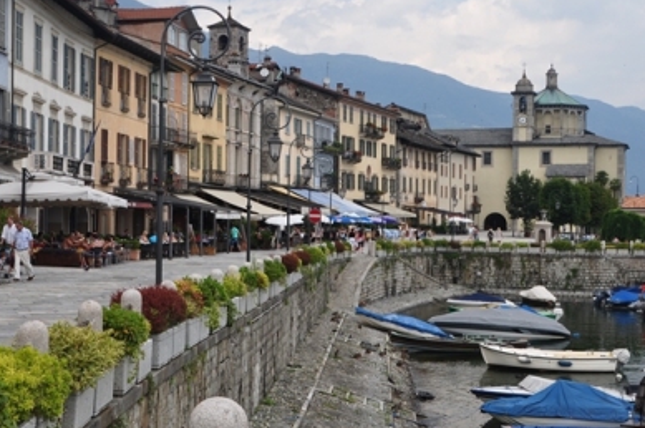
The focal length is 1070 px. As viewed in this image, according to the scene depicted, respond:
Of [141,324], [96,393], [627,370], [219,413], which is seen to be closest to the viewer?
[219,413]

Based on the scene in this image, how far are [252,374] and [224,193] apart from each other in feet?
128

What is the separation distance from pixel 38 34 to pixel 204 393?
86.0 ft

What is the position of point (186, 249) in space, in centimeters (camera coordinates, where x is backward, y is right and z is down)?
(-4409, -562, 147)

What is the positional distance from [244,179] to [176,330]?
54.4 meters

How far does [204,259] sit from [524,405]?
1870cm

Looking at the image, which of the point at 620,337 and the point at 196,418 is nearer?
the point at 196,418

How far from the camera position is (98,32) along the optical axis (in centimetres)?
4565

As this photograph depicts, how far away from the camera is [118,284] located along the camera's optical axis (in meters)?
26.7

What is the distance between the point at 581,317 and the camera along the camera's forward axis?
67.4 m

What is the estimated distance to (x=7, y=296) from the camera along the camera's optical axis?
73.7 feet

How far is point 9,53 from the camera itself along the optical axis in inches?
1443

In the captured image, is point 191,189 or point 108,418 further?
point 191,189

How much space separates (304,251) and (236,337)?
1855 cm

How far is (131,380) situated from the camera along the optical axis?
39.8ft

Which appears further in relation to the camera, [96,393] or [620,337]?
[620,337]

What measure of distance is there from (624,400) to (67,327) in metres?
21.7

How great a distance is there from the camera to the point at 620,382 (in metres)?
40.4

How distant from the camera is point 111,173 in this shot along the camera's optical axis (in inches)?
1886

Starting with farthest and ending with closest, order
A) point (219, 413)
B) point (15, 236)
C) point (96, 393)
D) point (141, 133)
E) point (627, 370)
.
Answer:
point (141, 133) → point (627, 370) → point (15, 236) → point (96, 393) → point (219, 413)

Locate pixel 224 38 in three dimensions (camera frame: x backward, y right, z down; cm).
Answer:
(-7407, -680, -1216)

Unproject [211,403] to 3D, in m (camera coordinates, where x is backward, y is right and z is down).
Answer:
(-7.30, -0.76, 1.30)

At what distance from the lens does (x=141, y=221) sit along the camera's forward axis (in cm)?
5328
